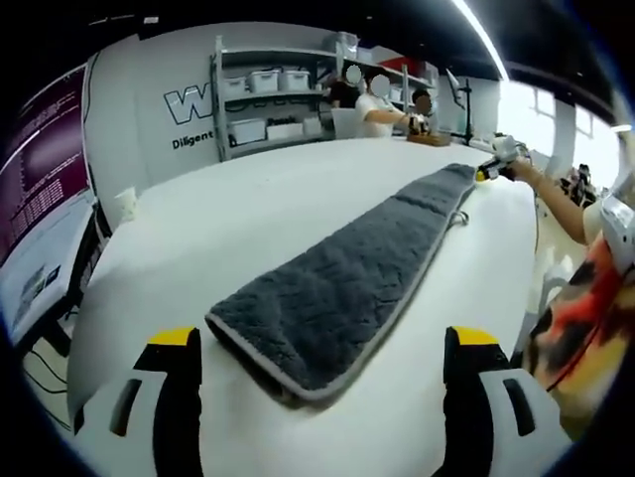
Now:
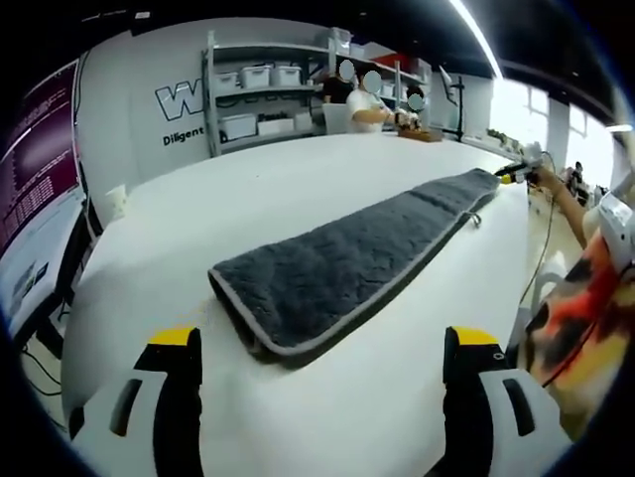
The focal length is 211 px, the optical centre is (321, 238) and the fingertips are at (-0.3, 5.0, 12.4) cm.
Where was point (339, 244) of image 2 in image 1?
[342, 263]
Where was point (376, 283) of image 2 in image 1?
[391, 302]
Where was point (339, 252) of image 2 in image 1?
[345, 272]
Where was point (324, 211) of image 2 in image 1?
[327, 219]
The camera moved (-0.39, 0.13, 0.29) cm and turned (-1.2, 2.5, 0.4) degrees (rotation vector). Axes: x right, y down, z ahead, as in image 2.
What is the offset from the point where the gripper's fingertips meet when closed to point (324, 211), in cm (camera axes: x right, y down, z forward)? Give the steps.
Match in image 1: (327, 219)
Lens distortion: small
Corrected for the turn = (327, 219) rotated by (1.2, -2.5, -0.4) degrees = (318, 215)
Parallax in x = 318 - 324 = -6 px, too small to triangulate
Estimated depth ≈ 33.5 cm
Right of the camera = (x - centre x) × depth / focal length = (324 - 321) × 33.5 / 211 = 0.5 cm
Down from the camera = (y - centre y) × depth / focal length = (211 - 238) × 33.5 / 211 = -4.3 cm
From the fingertips = (right, down, depth) - fingertips = (0.5, -4.3, 33.5) - (-0.3, 5.0, 12.4) = (0.8, -9.3, 21.1) cm
Between the fingers? no
